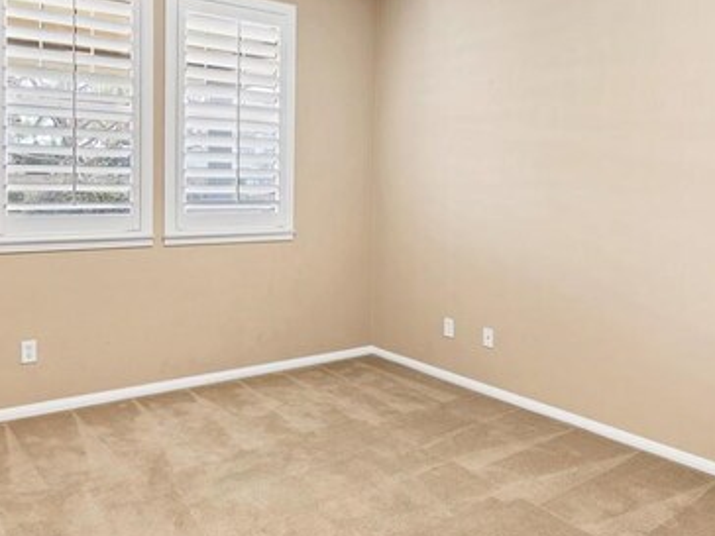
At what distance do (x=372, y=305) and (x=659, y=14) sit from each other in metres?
2.76

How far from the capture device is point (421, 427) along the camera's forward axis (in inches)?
141

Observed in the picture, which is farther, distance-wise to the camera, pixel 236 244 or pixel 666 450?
pixel 236 244

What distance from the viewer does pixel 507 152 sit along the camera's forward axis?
13.1 ft

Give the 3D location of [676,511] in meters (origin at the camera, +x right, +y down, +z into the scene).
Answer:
(1.25, 0.96, 2.84)

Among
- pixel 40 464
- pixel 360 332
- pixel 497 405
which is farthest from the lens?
pixel 360 332

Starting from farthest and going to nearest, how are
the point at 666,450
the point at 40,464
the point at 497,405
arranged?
1. the point at 497,405
2. the point at 666,450
3. the point at 40,464

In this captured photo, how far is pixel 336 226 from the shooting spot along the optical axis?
4779 mm

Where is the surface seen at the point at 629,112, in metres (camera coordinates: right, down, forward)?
(1.36, -0.81, 3.38)

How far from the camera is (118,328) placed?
368 centimetres

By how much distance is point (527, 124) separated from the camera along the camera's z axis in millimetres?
3859

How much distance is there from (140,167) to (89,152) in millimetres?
332

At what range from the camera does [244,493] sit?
8.94 ft

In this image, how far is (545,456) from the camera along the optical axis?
3.31 m

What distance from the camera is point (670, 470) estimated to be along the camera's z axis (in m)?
3.24

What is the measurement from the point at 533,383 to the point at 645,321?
2.60 feet

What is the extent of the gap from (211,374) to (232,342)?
9.9 inches

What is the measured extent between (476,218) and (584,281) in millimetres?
817

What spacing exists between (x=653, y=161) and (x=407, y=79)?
1875 millimetres

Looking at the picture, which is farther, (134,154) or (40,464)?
(134,154)

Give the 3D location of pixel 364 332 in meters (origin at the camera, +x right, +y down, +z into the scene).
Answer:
(0.03, 0.49, 5.05)

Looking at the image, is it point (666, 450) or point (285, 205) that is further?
point (285, 205)

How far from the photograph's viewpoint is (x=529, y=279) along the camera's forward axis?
3.94m
